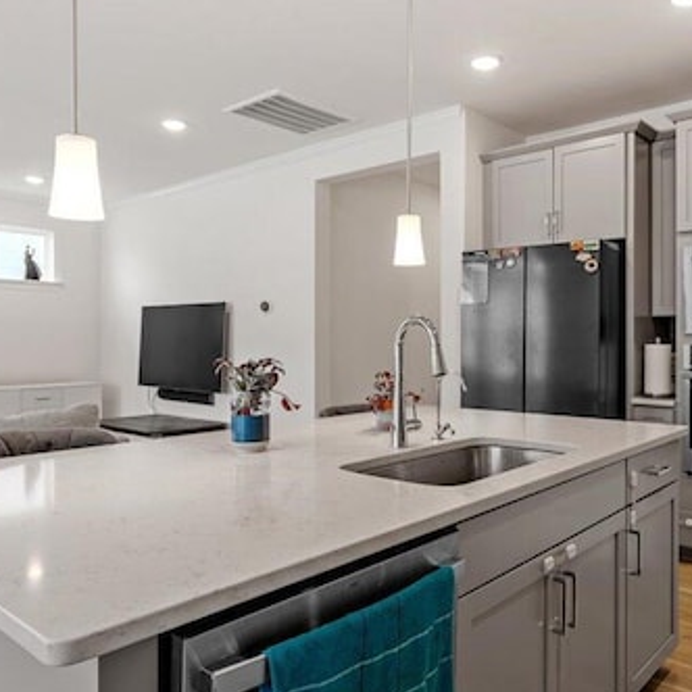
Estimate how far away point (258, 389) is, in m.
1.890
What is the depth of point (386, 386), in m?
2.434
